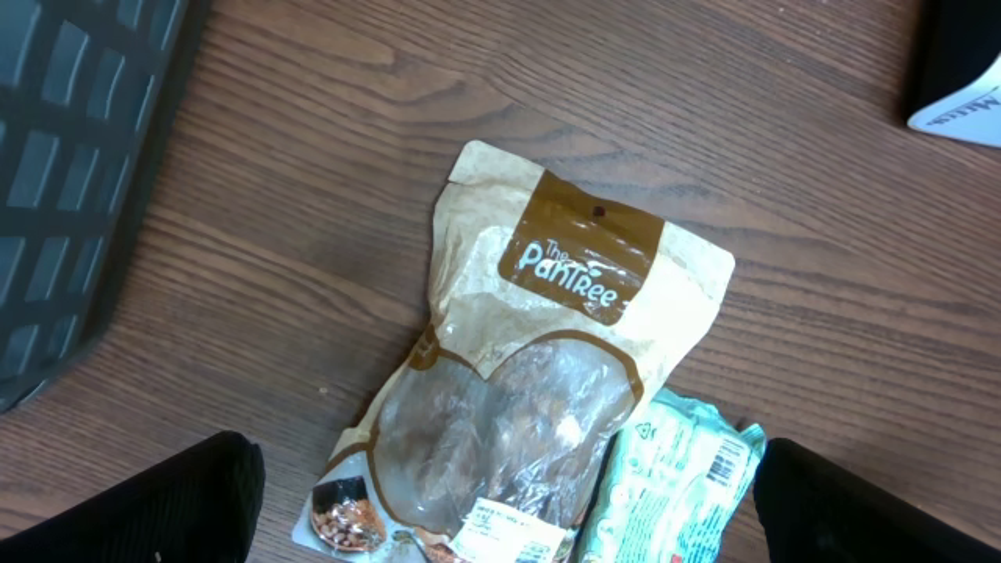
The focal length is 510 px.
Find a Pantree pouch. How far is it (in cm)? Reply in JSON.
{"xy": [574, 288], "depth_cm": 25.1}
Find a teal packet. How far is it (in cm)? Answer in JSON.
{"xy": [682, 462], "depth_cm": 27.0}
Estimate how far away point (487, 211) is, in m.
0.251
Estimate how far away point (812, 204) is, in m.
0.290
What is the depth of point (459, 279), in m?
0.244
